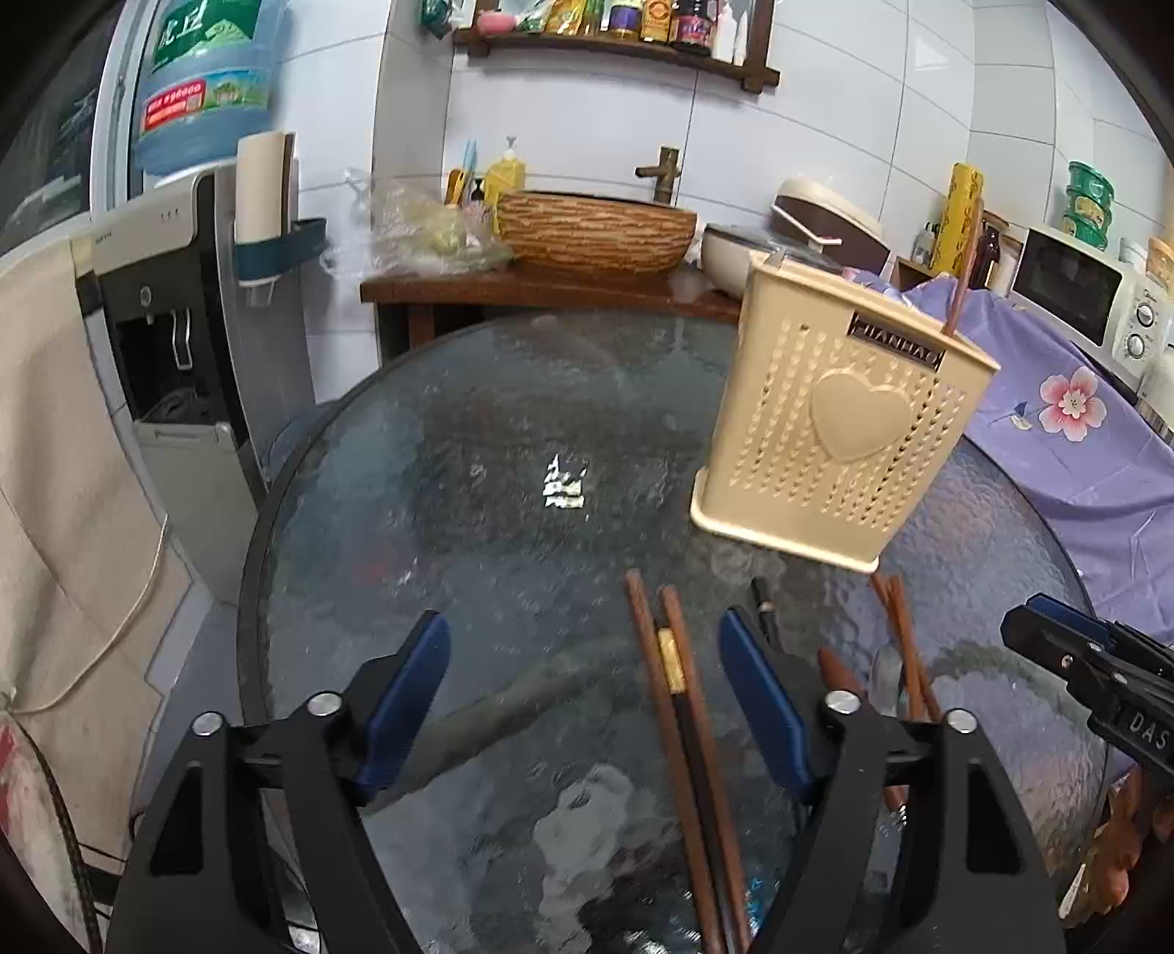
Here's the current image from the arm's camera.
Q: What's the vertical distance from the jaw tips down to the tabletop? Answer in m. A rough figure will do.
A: 0.07
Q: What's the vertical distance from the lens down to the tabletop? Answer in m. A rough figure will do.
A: 0.18
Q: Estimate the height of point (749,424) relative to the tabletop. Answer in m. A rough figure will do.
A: 0.08
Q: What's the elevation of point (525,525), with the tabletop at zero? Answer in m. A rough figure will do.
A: 0.00
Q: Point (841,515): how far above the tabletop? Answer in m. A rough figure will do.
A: 0.04
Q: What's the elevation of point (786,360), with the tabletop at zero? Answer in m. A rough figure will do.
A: 0.12
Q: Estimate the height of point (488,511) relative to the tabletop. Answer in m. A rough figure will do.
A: 0.00
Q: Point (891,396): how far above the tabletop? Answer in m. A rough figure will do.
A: 0.12
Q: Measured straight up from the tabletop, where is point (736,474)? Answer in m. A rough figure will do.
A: 0.04
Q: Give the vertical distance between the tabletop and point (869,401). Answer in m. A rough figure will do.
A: 0.11
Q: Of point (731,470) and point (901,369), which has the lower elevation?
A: point (731,470)
